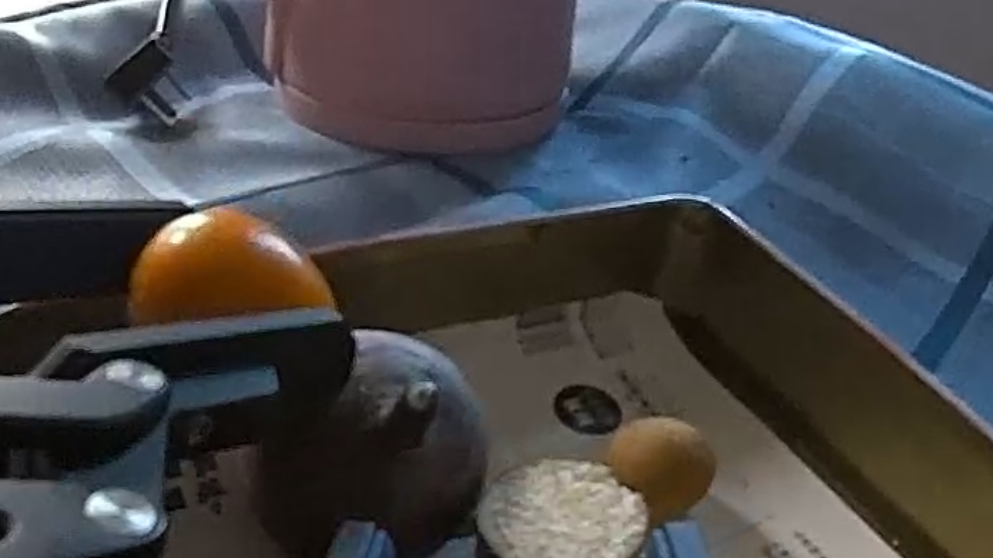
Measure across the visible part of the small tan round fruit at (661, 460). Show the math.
Real size ≈ 2.5 cm
Opposite edges: (630, 422), (697, 503)
Size in the image = √((697 − 630)² + (503 − 422)²) = 105 px
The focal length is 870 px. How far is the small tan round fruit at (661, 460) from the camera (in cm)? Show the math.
Depth = focal length × real size ÷ size in the image = 870 × 2.5 ÷ 105 = 20.7 cm
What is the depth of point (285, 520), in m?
0.16
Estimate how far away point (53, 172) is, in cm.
30.2
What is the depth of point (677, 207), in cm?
24.4
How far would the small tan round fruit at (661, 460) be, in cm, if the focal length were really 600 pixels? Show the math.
Depth = focal length × real size ÷ size in the image = 600 × 2.5 ÷ 105 = 14.3 cm
